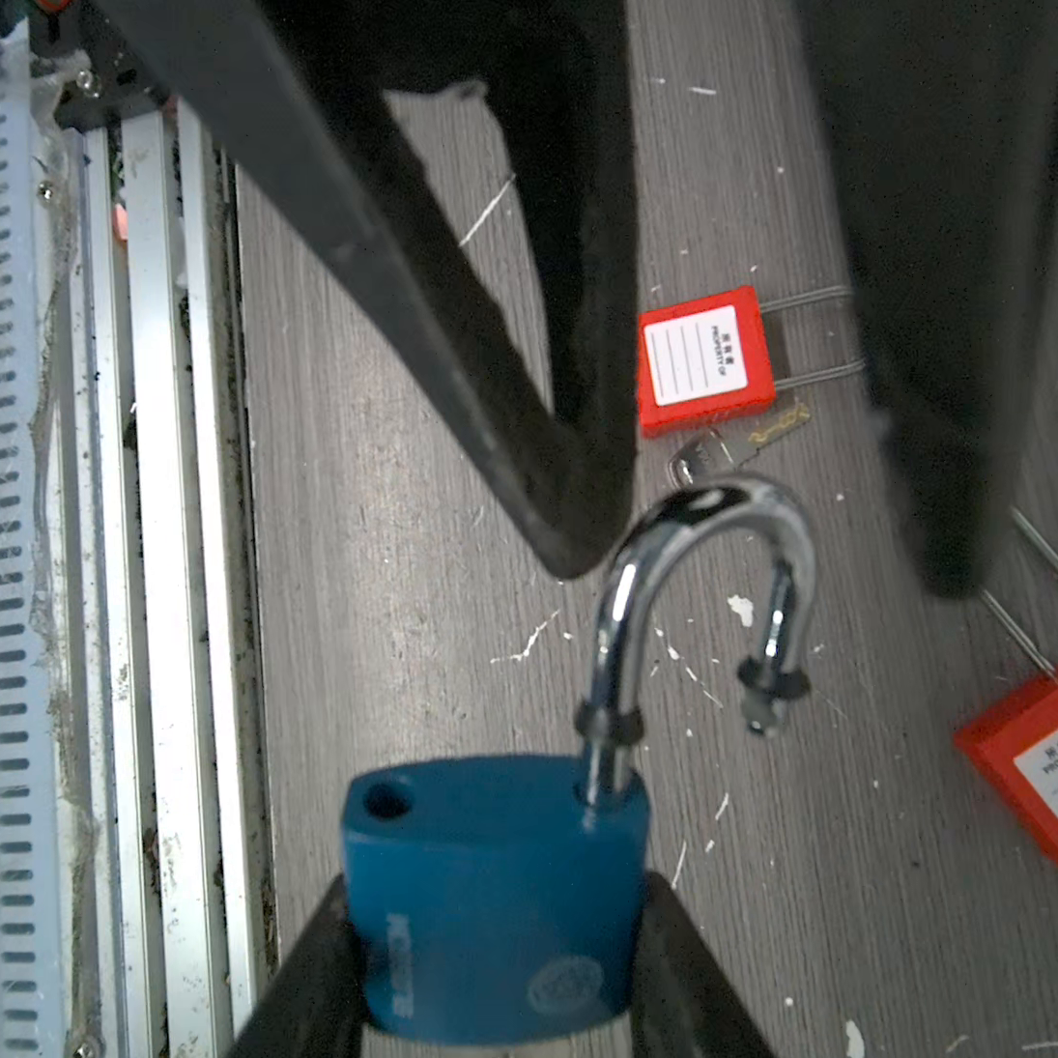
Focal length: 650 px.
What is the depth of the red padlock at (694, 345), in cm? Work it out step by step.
Physical size ≈ 4.1 cm
Edge pixels: (685, 302), (712, 422)
Apparent size = √((712 − 685)² + (422 − 302)²) = 123 px
Distance from the camera = focal length × physical size ÷ apparent size = 650 × 4.1 ÷ 123 = 21.7 cm
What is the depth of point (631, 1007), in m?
0.089
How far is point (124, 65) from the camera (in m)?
0.298
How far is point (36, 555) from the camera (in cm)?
29.0
